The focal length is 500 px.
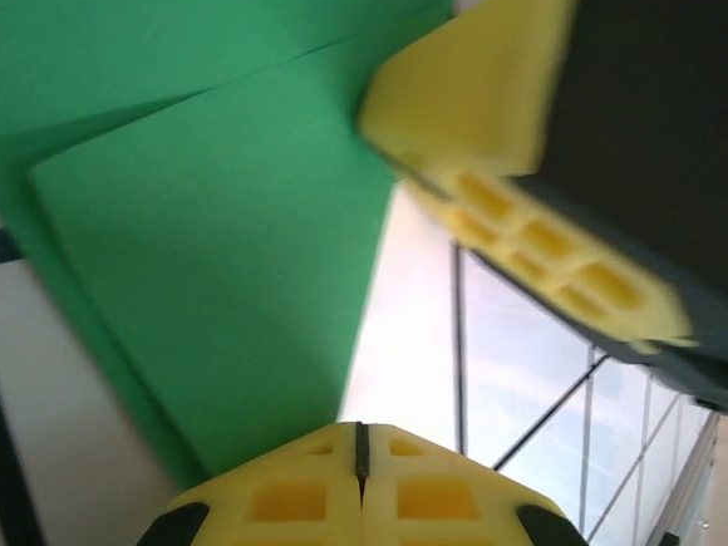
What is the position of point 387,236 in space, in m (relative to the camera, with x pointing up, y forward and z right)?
(0.008, 0.106, 0.005)

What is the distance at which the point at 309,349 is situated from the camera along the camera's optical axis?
0.312 ft

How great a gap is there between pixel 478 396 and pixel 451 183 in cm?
8.4

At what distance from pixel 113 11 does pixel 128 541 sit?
75mm

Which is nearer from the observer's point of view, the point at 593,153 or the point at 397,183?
the point at 593,153

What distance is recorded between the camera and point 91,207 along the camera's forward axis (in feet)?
0.208

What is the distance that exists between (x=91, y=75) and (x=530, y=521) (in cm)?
7.8

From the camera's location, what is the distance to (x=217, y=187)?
0.250ft

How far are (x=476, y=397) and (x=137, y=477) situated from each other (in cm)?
9.9

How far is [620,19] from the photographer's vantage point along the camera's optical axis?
2.59 inches

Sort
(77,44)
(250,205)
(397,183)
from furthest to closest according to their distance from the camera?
(397,183) → (250,205) → (77,44)

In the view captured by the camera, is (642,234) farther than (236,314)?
No

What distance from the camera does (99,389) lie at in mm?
68

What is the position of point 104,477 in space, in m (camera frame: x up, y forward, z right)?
(-0.029, 0.070, -0.037)

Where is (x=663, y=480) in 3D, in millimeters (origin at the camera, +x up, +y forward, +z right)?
(-158, 380, 228)

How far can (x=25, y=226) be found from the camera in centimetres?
5.8

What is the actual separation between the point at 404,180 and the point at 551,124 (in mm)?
41

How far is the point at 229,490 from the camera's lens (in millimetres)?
68

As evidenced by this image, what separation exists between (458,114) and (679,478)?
1.615 ft

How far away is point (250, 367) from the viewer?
8.5 centimetres

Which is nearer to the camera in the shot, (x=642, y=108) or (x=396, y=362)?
(x=642, y=108)

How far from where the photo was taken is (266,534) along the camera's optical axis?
0.193 feet

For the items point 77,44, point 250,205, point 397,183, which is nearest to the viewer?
point 77,44
